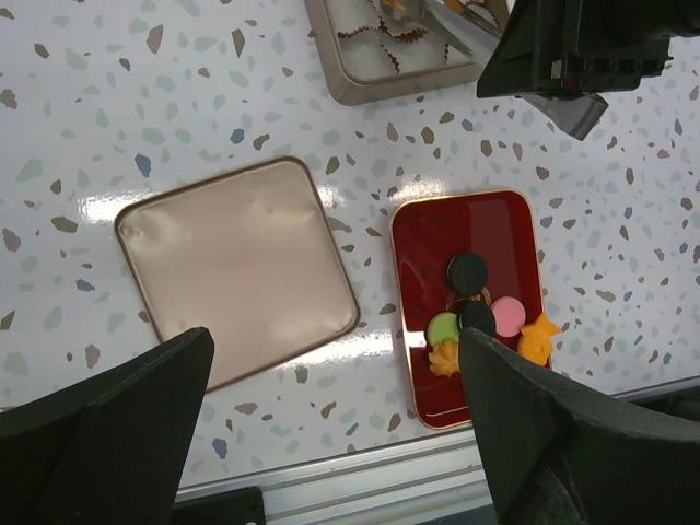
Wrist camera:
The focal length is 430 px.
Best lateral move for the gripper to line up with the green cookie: right.
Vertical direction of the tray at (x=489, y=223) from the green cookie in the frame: up
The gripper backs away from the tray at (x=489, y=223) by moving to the left.
